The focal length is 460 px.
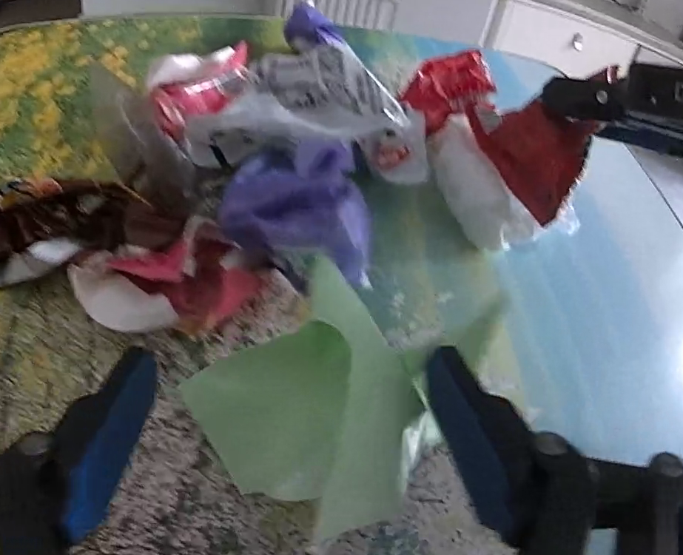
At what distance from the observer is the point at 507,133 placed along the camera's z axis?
0.202m

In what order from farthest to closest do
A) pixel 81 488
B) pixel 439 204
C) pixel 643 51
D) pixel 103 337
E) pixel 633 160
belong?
1. pixel 643 51
2. pixel 633 160
3. pixel 439 204
4. pixel 103 337
5. pixel 81 488

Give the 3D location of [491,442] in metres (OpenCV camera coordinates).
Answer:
(0.029, 0.032, 0.080)

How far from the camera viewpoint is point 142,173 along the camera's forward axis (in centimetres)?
17.2

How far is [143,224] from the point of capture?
16.1cm

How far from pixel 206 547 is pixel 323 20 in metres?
0.312

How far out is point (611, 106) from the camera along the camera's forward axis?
16.1cm

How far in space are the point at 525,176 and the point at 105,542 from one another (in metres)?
0.221

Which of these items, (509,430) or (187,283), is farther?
(187,283)

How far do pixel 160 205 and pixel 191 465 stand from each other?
3.98 inches

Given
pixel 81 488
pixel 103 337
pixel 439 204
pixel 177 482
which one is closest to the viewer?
pixel 81 488

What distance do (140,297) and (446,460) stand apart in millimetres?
117

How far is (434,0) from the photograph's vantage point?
100.9 centimetres

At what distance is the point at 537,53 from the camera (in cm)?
117.6

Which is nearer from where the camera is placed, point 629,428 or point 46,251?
point 46,251

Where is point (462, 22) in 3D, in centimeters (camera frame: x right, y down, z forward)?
(35.1, -68.3, 107.3)

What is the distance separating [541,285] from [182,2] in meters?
1.412

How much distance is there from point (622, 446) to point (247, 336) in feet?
0.539

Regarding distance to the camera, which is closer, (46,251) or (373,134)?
(46,251)

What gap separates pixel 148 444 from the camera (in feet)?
0.430

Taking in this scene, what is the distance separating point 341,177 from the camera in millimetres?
144

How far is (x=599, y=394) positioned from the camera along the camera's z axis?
17.3 centimetres

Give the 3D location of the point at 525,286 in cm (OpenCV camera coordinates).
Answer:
(8.7, 0.5, 20.4)
